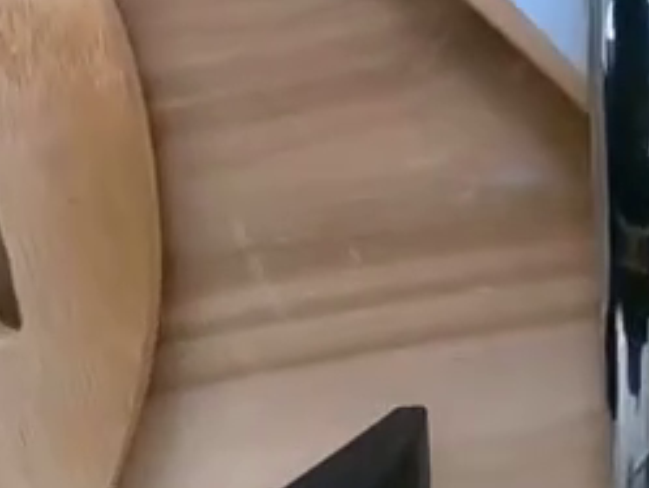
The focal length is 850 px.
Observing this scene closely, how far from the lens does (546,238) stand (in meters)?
0.104

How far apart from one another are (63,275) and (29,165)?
1.3cm

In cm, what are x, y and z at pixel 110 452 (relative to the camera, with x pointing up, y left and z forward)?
(-2.7, 2.6, 11.5)

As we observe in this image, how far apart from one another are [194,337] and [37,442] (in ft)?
0.074

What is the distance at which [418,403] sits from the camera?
11.3cm

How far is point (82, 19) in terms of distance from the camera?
0.102m

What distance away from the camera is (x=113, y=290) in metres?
0.109

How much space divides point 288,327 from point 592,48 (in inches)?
2.08

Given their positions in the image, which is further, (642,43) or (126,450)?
(126,450)

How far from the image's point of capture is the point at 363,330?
0.367 ft

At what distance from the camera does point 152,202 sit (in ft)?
0.353

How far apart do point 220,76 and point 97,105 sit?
0.045 ft

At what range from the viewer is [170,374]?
119 mm

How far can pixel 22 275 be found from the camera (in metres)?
0.109

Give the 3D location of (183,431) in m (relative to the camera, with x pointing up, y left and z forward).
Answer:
(-0.026, 0.018, 0.121)

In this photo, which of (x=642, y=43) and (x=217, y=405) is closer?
(x=642, y=43)

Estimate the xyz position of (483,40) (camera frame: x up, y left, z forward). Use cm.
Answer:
(2.4, -1.9, 9.9)

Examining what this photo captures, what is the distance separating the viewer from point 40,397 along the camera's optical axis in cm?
11.4

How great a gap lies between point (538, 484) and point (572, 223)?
0.038m

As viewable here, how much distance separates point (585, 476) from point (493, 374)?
0.020 m
